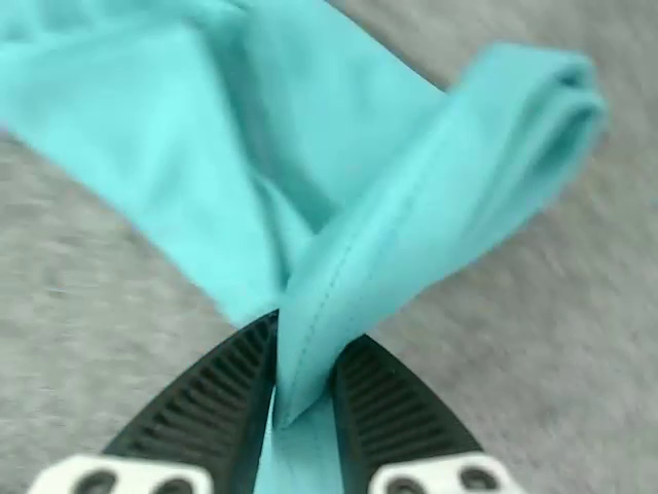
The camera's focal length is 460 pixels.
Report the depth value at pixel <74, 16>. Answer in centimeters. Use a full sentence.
Looking through the camera, pixel <74, 16> is about 18.1cm away.
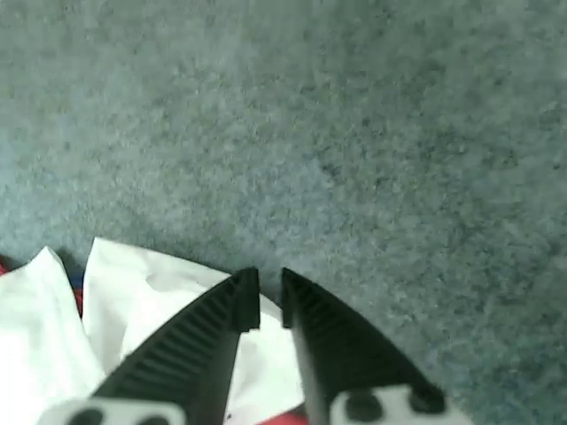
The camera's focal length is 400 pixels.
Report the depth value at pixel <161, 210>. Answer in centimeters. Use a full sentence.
Looking through the camera, pixel <161, 210> is about 24.7cm away.
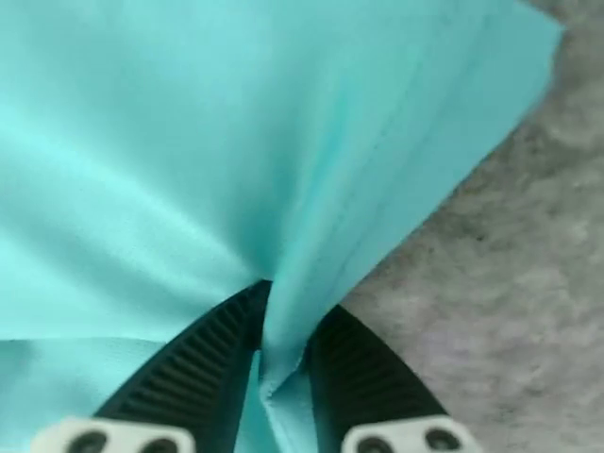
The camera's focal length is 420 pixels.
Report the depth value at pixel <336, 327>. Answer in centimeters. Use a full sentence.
Looking through the camera, pixel <336, 327> is about 11.1cm away.
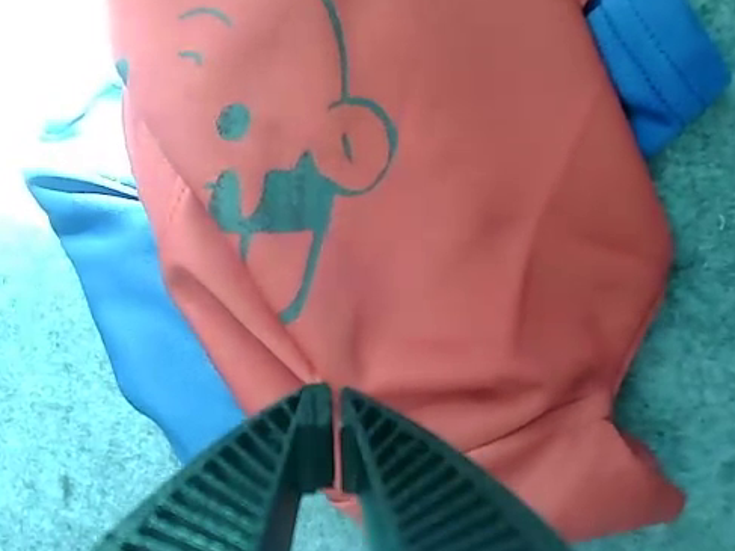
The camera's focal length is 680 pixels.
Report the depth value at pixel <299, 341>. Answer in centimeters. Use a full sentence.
Looking through the camera, pixel <299, 341> is about 18.7cm away.
